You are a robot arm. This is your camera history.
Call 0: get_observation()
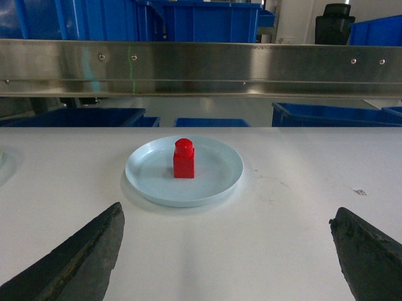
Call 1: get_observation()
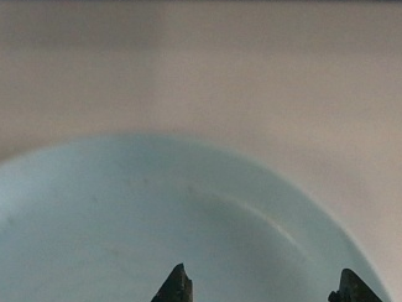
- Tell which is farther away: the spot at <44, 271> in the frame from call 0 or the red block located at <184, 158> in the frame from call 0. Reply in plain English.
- Checking the spot at <44, 271> in the frame from call 0 against the red block located at <184, 158> in the frame from call 0, the farther from the camera turns out to be the red block located at <184, 158> in the frame from call 0.
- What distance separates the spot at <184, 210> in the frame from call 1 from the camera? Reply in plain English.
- Measured from the camera, the spot at <184, 210> in the frame from call 1 is 0.19 m away.
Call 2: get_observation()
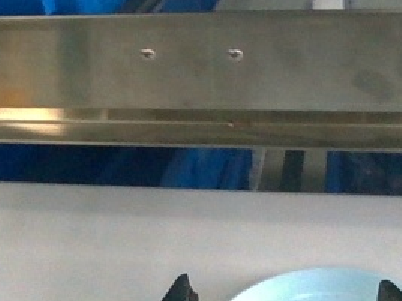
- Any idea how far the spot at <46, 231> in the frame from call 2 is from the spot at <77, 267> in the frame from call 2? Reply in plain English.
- Measured in 3D, the distance from the spot at <46, 231> in the frame from call 2 to the spot at <77, 267> in the frame from call 2 is 0.05 m.
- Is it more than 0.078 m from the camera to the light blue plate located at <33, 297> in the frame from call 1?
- yes
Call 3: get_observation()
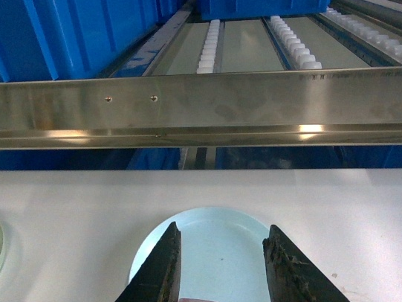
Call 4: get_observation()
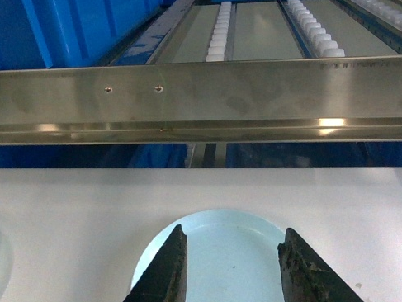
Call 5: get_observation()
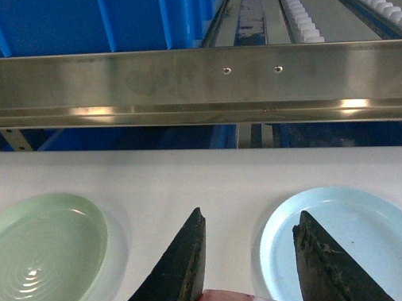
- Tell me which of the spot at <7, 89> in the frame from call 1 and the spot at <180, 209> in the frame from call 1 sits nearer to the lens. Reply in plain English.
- From the camera's viewpoint, the closer of the spot at <7, 89> in the frame from call 1 and the spot at <180, 209> in the frame from call 1 is the spot at <180, 209> in the frame from call 1.
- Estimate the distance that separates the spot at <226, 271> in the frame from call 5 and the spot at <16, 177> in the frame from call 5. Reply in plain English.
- A straight line from the spot at <226, 271> in the frame from call 5 to the spot at <16, 177> in the frame from call 5 would be 0.35 m long.
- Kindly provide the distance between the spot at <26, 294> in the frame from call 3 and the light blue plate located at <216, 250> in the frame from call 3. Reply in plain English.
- The 3D distance between the spot at <26, 294> in the frame from call 3 and the light blue plate located at <216, 250> in the frame from call 3 comes to 0.24 m.
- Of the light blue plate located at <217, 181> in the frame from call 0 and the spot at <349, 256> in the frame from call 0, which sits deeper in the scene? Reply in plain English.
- Between the spot at <349, 256> in the frame from call 0 and the light blue plate located at <217, 181> in the frame from call 0, the one that lies farther from the camera is the light blue plate located at <217, 181> in the frame from call 0.
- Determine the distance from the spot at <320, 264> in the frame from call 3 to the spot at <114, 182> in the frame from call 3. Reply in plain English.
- The distance separating the spot at <320, 264> in the frame from call 3 and the spot at <114, 182> in the frame from call 3 is roughly 0.32 m.
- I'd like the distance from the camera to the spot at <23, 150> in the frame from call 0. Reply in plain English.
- Along the camera's viewing axis, the spot at <23, 150> in the frame from call 0 is 0.46 m out.
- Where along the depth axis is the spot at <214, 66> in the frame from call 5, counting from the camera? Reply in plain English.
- Relative to the camera, the spot at <214, 66> in the frame from call 5 sits at a depth of 0.35 m.
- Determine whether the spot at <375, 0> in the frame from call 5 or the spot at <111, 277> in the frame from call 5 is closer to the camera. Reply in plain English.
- Of the spot at <375, 0> in the frame from call 5 and the spot at <111, 277> in the frame from call 5, the lower depth value goes to the spot at <111, 277> in the frame from call 5.
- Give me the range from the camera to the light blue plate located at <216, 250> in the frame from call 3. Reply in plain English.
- The distance from the camera to the light blue plate located at <216, 250> in the frame from call 3 is 0.37 m.
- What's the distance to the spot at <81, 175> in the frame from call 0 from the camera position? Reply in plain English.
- The z-distance from the camera to the spot at <81, 175> in the frame from call 0 is 0.40 m.
